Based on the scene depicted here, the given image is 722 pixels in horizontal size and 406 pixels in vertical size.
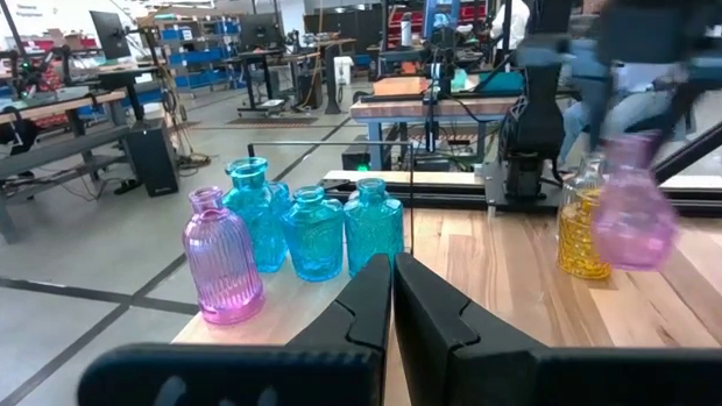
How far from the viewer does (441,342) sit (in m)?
0.063

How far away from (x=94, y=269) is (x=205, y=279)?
2.428 meters

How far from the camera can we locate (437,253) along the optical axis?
538 millimetres

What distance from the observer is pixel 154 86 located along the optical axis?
4.857m

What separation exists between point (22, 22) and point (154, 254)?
11.164ft

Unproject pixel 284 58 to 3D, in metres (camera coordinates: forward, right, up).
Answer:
(5.445, -1.103, 2.085)

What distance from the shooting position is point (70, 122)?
11.383 ft

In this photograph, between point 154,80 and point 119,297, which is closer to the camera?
point 119,297

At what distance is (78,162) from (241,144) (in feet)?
5.387

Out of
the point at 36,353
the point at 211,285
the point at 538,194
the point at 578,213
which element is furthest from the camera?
the point at 36,353

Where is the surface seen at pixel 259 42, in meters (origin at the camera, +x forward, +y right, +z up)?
(5.427, -1.470, 2.316)

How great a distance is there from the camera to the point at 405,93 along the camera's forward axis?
5.781 ft

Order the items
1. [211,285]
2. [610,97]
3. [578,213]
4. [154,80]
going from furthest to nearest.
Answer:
[154,80] > [578,213] > [211,285] > [610,97]

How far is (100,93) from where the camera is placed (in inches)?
133.67

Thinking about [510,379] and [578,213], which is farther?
[578,213]

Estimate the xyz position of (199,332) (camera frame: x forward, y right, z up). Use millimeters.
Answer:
(361, -156, -125)

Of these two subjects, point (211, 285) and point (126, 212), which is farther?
point (126, 212)

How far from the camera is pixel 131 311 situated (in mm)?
1858

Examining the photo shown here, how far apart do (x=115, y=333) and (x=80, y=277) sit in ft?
2.376

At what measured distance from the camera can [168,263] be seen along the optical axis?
2.254 m

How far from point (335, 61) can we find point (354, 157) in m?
3.612

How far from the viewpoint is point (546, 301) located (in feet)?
1.403

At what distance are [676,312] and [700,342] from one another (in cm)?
4.4
